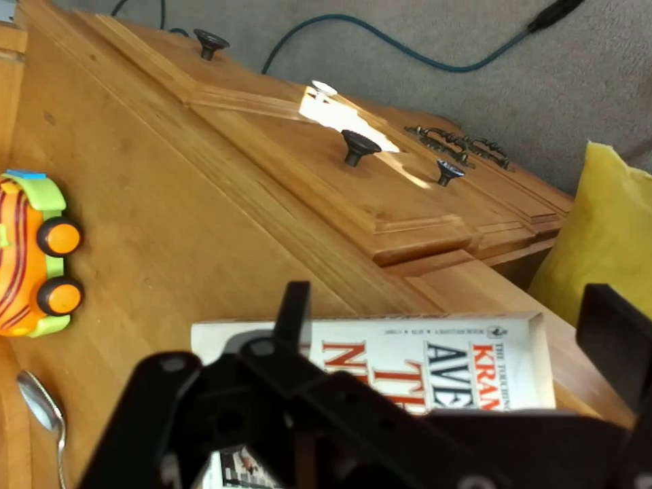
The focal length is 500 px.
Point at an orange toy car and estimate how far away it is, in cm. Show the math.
Location: (13, 254)
Endpoints: (10, 170), (14, 336)
Span in pixels = √((14 - 10)² + (336 - 170)²) = 166 px
Physical span ≈ 11.9 cm
Depth = focal length × physical span / span in pixels = 500 × 11.9 / 166 = 35.8 cm
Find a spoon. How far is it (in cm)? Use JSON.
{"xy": [43, 407], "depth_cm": 40.4}
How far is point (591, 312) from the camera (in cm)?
15.2
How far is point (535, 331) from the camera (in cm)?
16.0
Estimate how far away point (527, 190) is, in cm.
67.8
